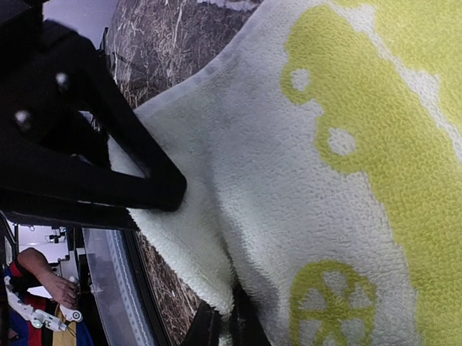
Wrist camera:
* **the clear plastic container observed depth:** 30 cm.
